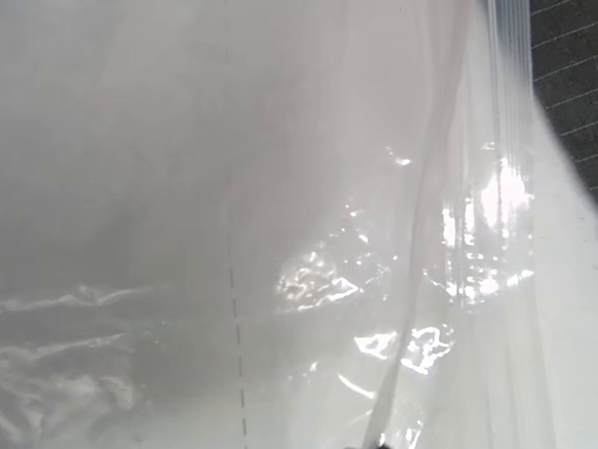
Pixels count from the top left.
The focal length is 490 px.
viewer distance to the spot at pixel (x=536, y=232) (mm): 185
straight-line distance the spot at pixel (x=536, y=232) to the spot at pixel (x=164, y=134) (mm): 144
depth to the spot at pixel (x=316, y=395) (mm): 171
the spot at pixel (x=537, y=194) camera range (mm): 187
the spot at pixel (x=164, y=134) distance from viewpoint (mm): 176
